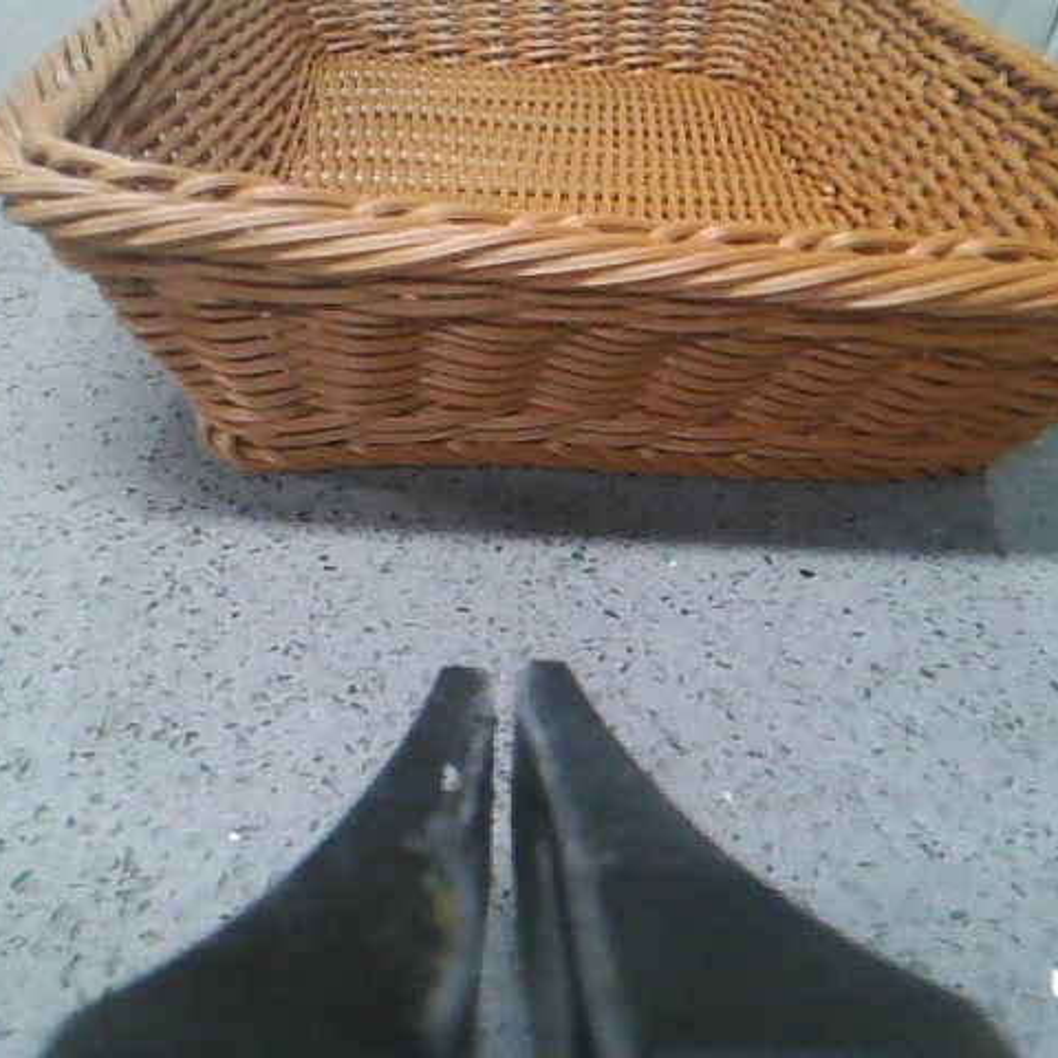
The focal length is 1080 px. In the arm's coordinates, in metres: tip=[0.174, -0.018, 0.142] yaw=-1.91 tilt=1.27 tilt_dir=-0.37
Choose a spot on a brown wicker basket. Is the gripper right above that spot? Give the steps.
Brown wicker basket: at (684, 236)
Going straight down, the gripper lands at: (458, 988)
Offset right in the image ≈ 0.028 m
Offset up in the image ≈ 0.096 m
Image right, in the arm's axes = (cos(yaw), sin(yaw)) = (cos(-1.91), sin(-1.91)) = (-0.333, -0.943)
Image up, in the arm's axes = (-sin(yaw), cos(yaw)) = (0.943, -0.333)
Move = offset right · image right + offset up · image up = 0.028 · (-0.333, -0.943) + 0.096 · (0.943, -0.333) = (0.081, -0.058) m
Target = tip + move = (0.174, -0.018) + (0.081, -0.058) = (0.255, -0.076) m
Length of the move = √(0.081² + (-0.058)²) = 0.100 m
Lined up (within 0.02 m)? 0.100 ≥ 0.02, so no
